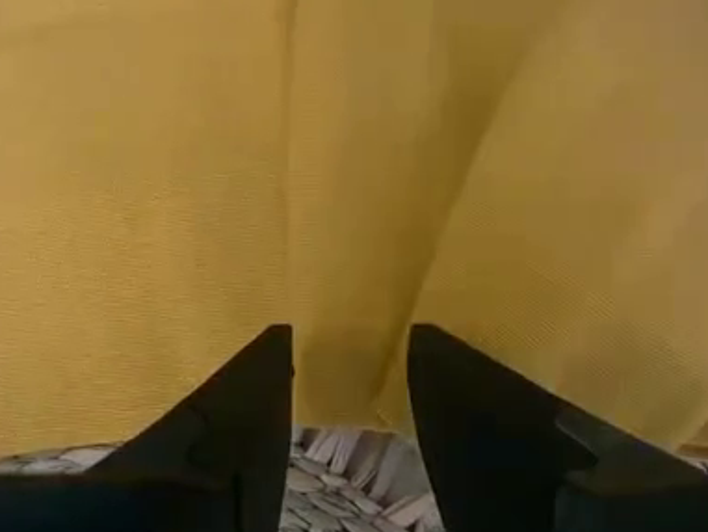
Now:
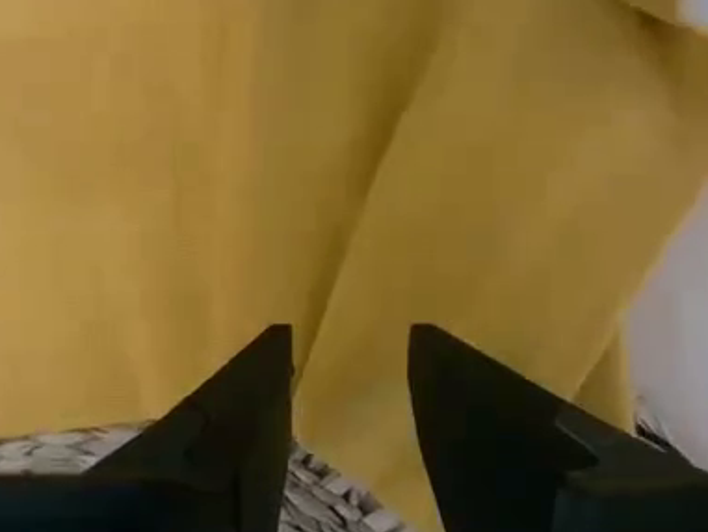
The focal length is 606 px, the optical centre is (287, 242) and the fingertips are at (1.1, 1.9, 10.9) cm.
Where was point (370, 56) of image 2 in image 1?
[451, 40]
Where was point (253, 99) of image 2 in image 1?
[323, 84]
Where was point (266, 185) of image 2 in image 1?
[337, 176]
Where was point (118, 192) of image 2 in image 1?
[168, 181]
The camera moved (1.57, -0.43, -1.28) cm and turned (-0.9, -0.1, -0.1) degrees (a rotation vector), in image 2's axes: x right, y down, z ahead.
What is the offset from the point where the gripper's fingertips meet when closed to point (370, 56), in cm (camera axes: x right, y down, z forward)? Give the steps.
Same point in image 1: (451, 40)
Lens distortion: small
With the camera's turn undone = (451, 40) rotated by (0.9, 0.1, 0.1) degrees = (453, 30)
Parallax in x = 453 - 370 = 83 px
Pixels from centre = 453 - 287 = 166 px
Depth = (focal length · move right - pixels from centre · move ahead) / parallax = (606 · 1.57 - 166 · (-1.28)) / 83 = (951.42 - (-212.48)) / 83 = 1163.9 / 83 = 14.0 cm
Right of the camera = (x - centre x) · depth / focal length = (370 - 287) · 14.0 / 606 = 1.9 cm
Down from the camera = (y - centre y) · depth / focal length = (56 - 242) · 14.0 / 606 = -4.3 cm
From the fingertips = (right, down, depth) - fingertips = (1.9, -4.3, 14.0) - (1.1, 1.9, 10.9) = (0.8, -6.2, 3.1) cm
Between the fingers? no
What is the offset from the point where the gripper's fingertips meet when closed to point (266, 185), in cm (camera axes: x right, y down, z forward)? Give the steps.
Same point in image 1: (337, 176)
Lens distortion: small
With the camera's turn undone = (337, 176) rotated by (0.9, 0.1, 0.1) degrees = (338, 166)
Parallax in x = 338 - 266 = 72 px
Pixels from centre = 338 - 287 = 51 px
Depth = (focal length · move right - pixels from centre · move ahead) / parallax = (606 · 1.57 - 51 · (-1.28)) / 72 = (951.42 - (-65.28)) / 72 = 1016.7 / 72 = 14.1 cm
Right of the camera = (x - centre x) · depth / focal length = (266 - 287) · 14.1 / 606 = -0.5 cm
Down from the camera = (y - centre y) · depth / focal length = (185 - 242) · 14.1 / 606 = -1.3 cm
From the fingertips = (right, down, depth) - fingertips = (-0.5, -1.3, 14.1) - (1.1, 1.9, 10.9) = (-1.6, -3.2, 3.2) cm
Between the fingers? no
